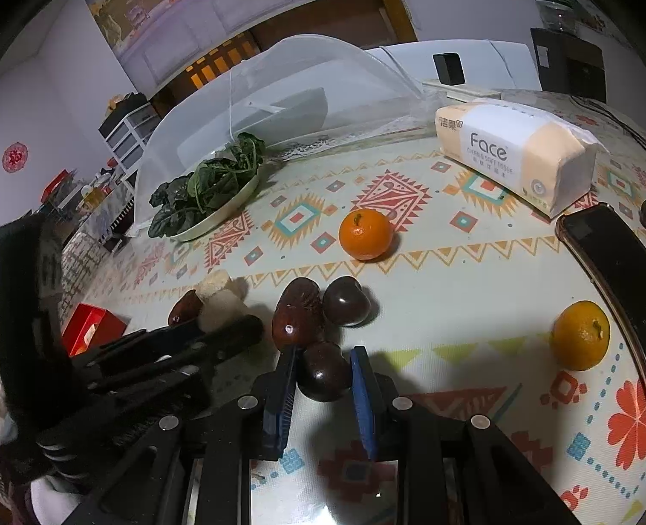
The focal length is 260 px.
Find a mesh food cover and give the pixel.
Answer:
(282, 101)

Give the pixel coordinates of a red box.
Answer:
[92,329]

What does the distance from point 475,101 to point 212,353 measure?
11.96 inches

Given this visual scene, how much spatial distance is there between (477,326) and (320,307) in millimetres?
90

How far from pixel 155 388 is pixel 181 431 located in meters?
0.030

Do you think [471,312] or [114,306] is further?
[114,306]

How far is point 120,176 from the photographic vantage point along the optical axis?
1.304 metres

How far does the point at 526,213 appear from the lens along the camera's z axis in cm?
15.6

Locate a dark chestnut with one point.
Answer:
[324, 371]

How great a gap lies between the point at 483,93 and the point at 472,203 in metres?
0.300

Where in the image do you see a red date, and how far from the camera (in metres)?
[297,316], 0.133 metres

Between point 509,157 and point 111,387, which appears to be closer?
point 111,387

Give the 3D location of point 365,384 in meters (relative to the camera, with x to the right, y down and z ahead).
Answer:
(0.015, 0.043, 0.085)

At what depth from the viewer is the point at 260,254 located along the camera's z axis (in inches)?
9.45

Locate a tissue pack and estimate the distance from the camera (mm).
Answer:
(516, 154), 140 mm

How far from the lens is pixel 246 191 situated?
0.328 meters

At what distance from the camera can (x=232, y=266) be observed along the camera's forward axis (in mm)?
246

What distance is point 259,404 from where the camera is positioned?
73 millimetres

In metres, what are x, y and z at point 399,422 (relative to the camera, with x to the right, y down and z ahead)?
(0.023, 0.048, 0.065)

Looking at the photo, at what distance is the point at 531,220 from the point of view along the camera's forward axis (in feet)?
0.491

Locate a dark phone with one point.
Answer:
[614, 284]

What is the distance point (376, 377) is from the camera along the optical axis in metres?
0.090

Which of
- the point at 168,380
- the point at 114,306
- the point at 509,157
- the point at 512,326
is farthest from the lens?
the point at 114,306
